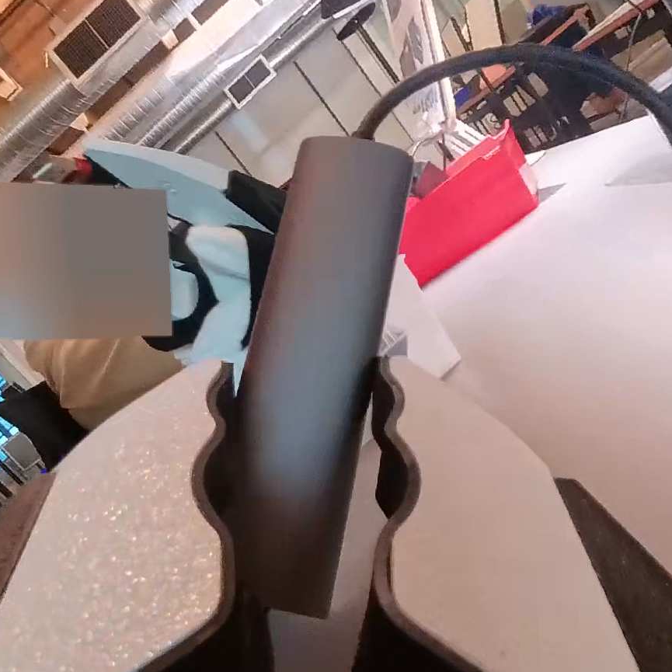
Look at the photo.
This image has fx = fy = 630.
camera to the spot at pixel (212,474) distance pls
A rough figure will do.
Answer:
roughly 4 inches
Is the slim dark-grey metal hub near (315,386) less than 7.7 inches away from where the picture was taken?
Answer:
yes
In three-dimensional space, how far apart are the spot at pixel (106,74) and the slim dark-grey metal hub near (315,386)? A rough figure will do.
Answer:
roughly 202 inches
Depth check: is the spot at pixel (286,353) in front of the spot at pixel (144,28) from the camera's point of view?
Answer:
yes
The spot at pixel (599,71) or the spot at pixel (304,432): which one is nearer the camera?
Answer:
the spot at pixel (304,432)
